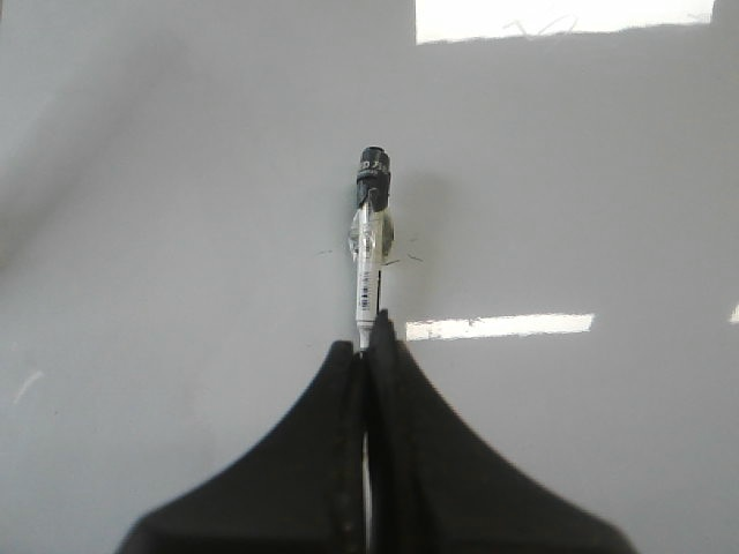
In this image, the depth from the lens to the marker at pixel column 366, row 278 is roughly 317 mm.
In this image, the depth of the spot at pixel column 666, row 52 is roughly 410 mm.
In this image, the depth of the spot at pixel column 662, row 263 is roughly 374 mm.
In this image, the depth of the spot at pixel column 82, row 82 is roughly 405 mm.
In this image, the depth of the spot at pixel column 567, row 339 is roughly 363 mm.
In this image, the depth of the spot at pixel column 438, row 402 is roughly 95 mm.
